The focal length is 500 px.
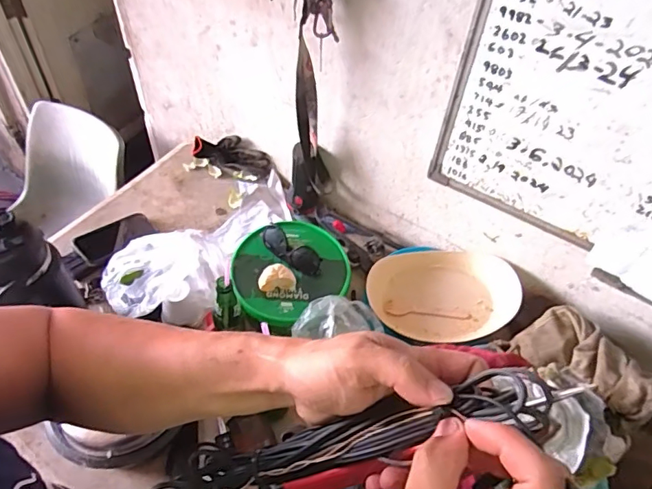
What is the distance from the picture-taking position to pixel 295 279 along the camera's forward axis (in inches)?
35.88

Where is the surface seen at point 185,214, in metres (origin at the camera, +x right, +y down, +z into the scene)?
(-0.327, -0.069, 1.144)

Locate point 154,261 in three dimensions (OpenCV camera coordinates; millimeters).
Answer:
(-328, 32, 934)

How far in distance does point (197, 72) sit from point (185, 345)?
3.111 ft

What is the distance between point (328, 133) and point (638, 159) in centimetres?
55.2

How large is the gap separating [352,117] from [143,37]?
1.933ft

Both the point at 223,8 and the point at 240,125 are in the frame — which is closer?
the point at 223,8

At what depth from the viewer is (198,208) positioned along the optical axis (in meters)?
1.16

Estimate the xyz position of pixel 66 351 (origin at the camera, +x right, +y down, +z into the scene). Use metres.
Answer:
(-0.204, 0.085, 0.379)

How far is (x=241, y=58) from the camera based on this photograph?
1056 millimetres

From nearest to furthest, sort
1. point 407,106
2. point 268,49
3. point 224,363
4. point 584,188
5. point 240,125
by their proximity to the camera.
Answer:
point 224,363 < point 584,188 < point 407,106 < point 268,49 < point 240,125

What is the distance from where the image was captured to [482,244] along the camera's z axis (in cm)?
99.9

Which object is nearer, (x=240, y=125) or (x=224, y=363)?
(x=224, y=363)

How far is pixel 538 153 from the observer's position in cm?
79.5

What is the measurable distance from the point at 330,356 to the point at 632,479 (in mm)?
727

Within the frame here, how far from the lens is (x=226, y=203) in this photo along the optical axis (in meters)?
1.16

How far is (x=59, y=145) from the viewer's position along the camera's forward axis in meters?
1.43

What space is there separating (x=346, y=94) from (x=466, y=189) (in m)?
0.29

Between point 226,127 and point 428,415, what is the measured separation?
1.03 meters

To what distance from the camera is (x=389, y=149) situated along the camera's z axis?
98.9 centimetres

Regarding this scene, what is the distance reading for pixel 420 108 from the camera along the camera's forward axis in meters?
0.89

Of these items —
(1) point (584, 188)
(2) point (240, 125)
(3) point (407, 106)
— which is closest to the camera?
(1) point (584, 188)

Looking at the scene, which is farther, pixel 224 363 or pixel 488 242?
pixel 488 242
